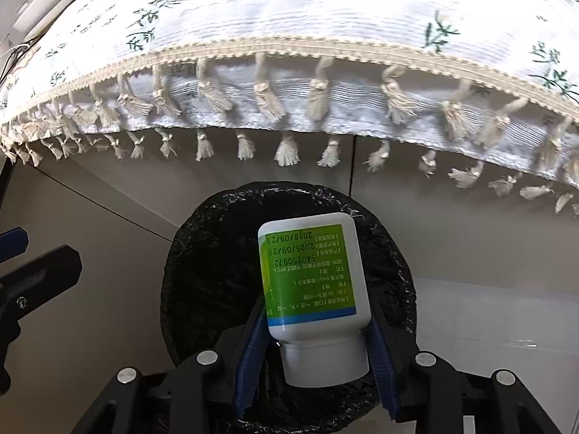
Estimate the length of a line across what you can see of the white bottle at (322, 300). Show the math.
Actual size ≈ 3.8 cm
Edge pixels: (266, 308), (367, 294)
Size in pixels = √((367 − 266)² + (308 − 294)²) = 102 px
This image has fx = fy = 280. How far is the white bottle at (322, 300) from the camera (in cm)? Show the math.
Depth = focal length × actual size ÷ size in pixels = 280 × 3.8 ÷ 102 = 10.4 cm
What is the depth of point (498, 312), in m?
0.81
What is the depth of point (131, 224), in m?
0.48
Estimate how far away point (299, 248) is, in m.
0.10
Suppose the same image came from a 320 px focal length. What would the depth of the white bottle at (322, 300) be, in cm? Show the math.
Depth = focal length × actual size ÷ size in pixels = 320 × 3.8 ÷ 102 = 11.9 cm
